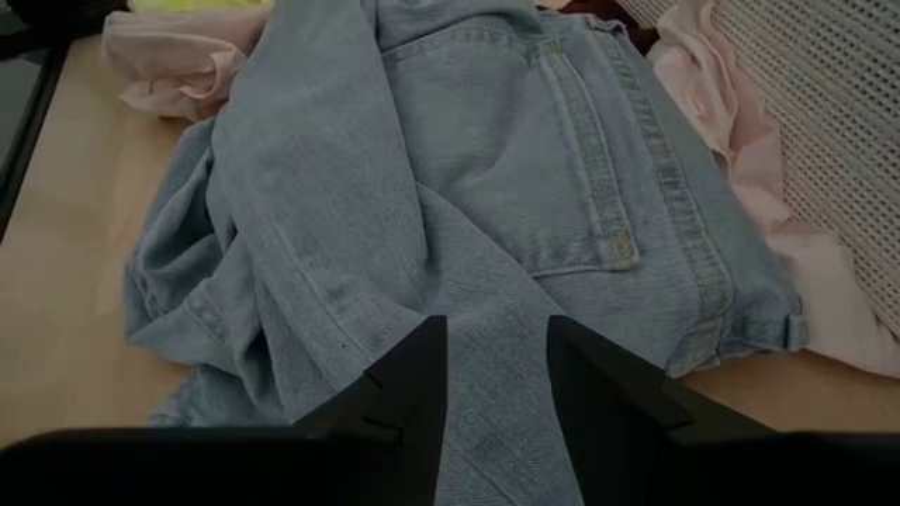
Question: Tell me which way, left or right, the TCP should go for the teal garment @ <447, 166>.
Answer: Left

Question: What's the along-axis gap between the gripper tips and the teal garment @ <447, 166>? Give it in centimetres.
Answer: 11.9 cm

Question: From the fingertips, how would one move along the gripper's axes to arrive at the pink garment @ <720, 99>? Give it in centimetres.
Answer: Right: 12.3 cm / up: 5.0 cm / forward: 14.4 cm

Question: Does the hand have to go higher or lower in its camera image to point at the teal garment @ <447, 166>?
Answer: Up

